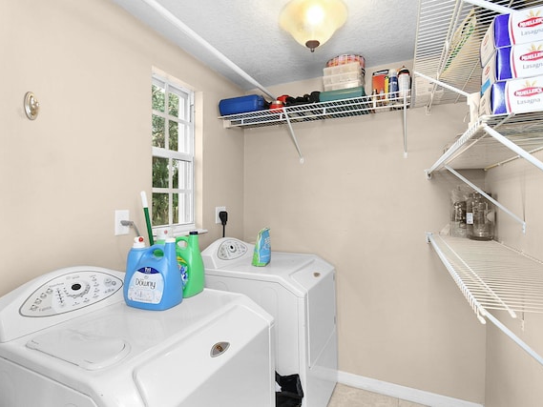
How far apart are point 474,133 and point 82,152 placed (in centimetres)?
161

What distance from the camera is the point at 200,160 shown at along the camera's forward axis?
2.33 metres

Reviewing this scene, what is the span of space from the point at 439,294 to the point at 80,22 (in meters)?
2.74

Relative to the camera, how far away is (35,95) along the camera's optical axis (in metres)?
1.29

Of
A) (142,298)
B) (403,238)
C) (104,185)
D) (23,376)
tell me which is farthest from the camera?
(403,238)

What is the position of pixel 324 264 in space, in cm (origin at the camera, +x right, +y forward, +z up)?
(42, 239, -48)

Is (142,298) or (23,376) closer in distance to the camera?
(23,376)

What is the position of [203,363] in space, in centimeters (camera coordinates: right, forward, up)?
(-21, 95, -50)

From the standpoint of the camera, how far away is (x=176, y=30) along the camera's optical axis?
1.89 m

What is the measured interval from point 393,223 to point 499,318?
868 millimetres

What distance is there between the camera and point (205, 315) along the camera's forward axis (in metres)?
1.18

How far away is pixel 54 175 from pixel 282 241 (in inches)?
69.3

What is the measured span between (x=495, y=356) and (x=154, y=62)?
279 centimetres

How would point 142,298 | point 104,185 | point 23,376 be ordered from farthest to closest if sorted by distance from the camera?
point 104,185
point 142,298
point 23,376

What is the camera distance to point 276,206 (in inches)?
107

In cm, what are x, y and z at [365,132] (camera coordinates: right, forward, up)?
(75, 242, 57)

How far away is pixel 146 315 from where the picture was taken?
1189 mm

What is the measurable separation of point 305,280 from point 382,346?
101 centimetres

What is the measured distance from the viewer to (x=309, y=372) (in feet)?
5.89

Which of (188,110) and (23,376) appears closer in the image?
(23,376)

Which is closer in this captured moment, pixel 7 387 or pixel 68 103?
pixel 7 387

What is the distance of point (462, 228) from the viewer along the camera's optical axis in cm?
203

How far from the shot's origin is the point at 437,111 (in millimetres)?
2213
